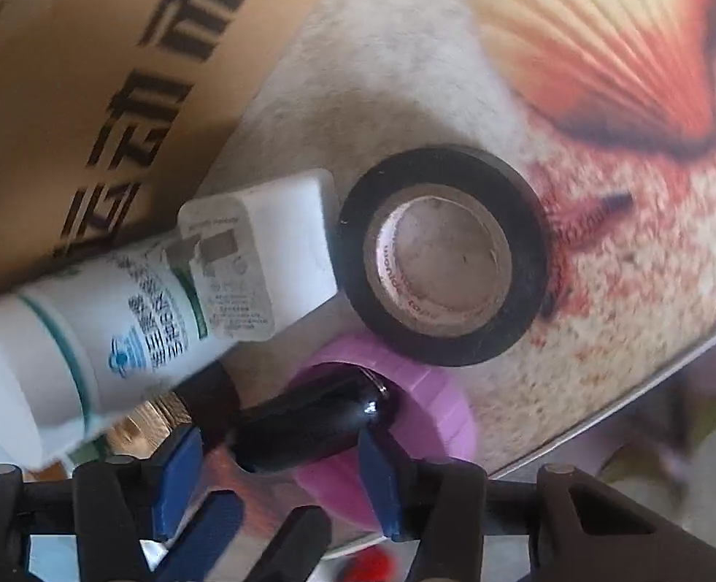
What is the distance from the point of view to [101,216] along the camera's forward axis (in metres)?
0.16

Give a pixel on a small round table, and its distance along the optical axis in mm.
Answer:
(651,274), 139 mm

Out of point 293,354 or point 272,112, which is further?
point 293,354

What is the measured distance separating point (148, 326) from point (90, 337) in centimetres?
2.0

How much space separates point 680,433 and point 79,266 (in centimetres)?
63.5

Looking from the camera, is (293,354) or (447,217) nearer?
(447,217)

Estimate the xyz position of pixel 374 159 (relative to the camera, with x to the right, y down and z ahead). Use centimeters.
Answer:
(0.6, -4.1, 16.7)

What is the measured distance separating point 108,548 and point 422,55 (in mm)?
144

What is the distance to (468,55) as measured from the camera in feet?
0.47

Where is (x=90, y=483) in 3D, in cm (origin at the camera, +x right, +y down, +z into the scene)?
(-4.4, 3.2, 7.9)

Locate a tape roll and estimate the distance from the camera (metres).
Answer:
(446, 263), 0.168 metres

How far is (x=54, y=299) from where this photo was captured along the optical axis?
13.4 centimetres

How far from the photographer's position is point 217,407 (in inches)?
8.73

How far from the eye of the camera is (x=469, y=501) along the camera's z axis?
0.269ft

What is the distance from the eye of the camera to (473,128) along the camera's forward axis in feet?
0.49

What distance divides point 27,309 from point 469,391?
0.14 m

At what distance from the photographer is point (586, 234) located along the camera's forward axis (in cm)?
14.5

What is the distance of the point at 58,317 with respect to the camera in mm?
130

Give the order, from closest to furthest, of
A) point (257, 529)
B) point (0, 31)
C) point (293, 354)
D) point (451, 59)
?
point (0, 31)
point (451, 59)
point (293, 354)
point (257, 529)
